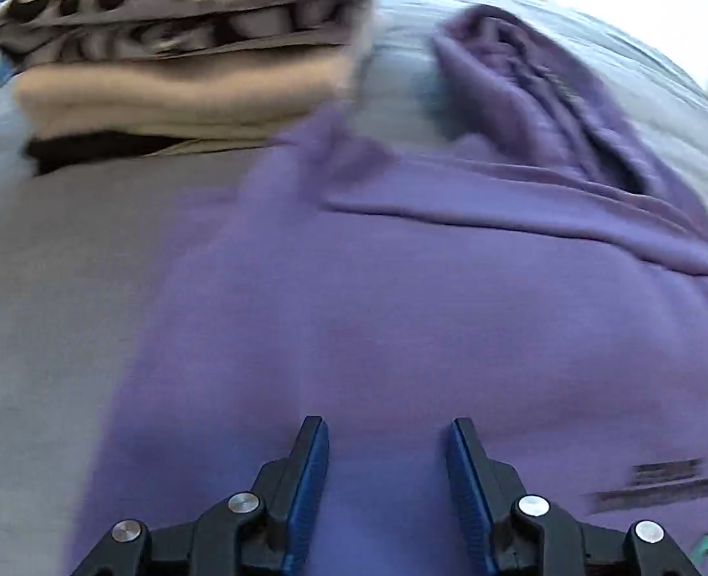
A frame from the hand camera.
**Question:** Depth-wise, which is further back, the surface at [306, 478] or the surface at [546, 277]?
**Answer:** surface at [546, 277]

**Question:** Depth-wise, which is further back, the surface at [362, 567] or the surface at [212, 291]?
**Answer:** surface at [212, 291]

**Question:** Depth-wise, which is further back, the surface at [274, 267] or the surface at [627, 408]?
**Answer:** surface at [274, 267]

